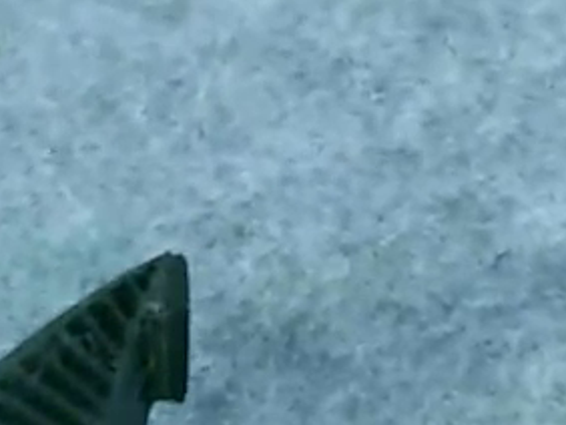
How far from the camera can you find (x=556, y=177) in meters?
0.123

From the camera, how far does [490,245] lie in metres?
0.125

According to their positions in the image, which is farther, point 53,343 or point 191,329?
point 191,329

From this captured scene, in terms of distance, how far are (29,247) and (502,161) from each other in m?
0.065

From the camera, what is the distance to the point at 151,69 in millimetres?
118

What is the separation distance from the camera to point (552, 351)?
0.130 m

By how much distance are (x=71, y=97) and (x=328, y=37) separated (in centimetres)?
3.5

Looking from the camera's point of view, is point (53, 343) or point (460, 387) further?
point (460, 387)

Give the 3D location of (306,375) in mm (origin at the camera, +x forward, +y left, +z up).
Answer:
(130, -3, -23)

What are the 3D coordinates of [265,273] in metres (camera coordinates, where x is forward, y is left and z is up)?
(0.126, 0.002, -0.008)

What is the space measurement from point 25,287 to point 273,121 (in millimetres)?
42

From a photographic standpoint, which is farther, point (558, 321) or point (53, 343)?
point (558, 321)

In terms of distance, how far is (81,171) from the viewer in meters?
0.122

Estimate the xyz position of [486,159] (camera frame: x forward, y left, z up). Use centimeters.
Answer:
(12.2, -2.7, 0.7)

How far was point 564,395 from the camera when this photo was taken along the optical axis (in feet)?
0.434

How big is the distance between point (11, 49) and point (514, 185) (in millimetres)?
69

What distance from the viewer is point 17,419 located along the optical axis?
9.5 centimetres

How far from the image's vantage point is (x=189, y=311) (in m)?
0.127

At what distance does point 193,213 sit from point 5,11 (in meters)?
0.037

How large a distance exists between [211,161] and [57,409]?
3.9cm

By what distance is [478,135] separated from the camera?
121 millimetres
